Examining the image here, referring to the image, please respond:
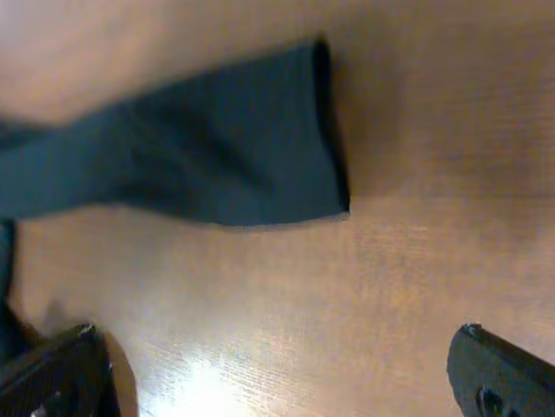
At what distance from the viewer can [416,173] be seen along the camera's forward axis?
0.526 feet

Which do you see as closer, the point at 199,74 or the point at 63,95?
the point at 199,74

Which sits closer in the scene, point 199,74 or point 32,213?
point 199,74

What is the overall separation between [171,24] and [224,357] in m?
0.218

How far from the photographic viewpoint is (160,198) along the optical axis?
0.260 meters

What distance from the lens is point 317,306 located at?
191mm

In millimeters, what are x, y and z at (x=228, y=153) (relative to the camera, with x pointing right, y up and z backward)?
(-28, 32, -218)

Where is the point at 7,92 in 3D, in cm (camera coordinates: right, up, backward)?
(-30.5, 13.2, -41.8)

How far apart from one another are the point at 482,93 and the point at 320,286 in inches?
4.38

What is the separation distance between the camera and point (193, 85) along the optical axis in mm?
232

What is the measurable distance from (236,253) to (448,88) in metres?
0.139

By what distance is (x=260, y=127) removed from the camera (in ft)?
0.670

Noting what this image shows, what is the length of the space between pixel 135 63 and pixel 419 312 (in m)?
0.250

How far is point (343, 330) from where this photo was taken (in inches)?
7.19

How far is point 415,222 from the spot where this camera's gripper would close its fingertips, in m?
0.094

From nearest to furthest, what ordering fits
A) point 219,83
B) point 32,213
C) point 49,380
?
point 49,380 → point 219,83 → point 32,213

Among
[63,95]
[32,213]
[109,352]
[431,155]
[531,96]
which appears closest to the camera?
[531,96]

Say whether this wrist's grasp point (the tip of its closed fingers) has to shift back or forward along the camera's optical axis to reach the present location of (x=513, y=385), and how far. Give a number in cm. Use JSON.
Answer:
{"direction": "back", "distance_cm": 2.3}

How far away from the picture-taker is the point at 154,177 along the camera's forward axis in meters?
0.259

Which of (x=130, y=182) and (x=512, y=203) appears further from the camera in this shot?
(x=130, y=182)

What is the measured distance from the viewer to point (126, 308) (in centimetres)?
29.2

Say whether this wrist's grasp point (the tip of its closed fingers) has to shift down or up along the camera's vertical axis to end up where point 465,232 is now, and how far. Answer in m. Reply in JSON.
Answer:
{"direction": "up", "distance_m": 0.025}

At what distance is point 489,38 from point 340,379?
0.163 metres

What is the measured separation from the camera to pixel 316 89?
0.184 m

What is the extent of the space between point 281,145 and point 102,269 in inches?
8.08

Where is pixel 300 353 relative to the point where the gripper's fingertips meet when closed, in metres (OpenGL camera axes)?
(0.013, -0.042, -0.103)

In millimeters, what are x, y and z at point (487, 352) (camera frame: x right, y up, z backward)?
(45, -31, -80)
